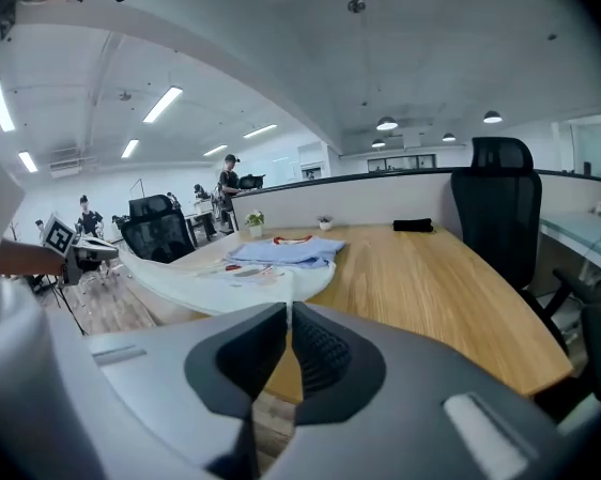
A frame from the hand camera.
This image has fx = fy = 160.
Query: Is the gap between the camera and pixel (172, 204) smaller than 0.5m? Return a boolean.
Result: false
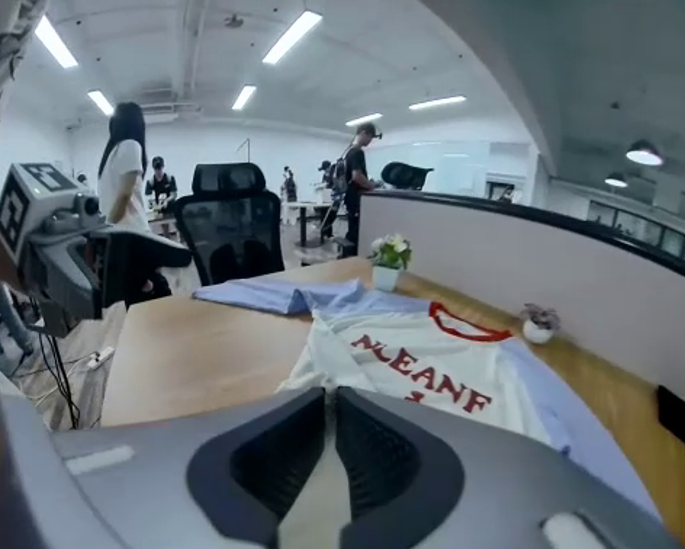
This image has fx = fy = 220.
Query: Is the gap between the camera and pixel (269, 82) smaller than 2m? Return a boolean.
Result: false
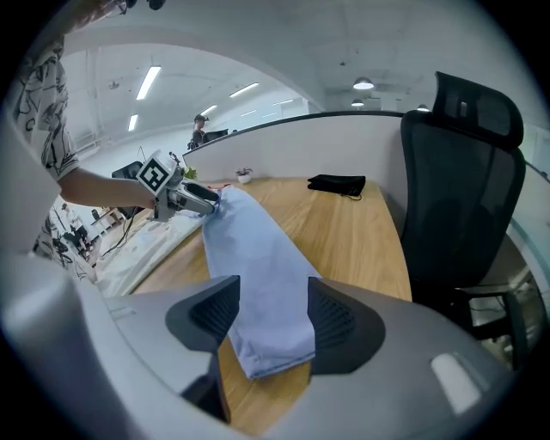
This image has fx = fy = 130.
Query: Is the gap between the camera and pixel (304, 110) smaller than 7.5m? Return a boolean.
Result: true
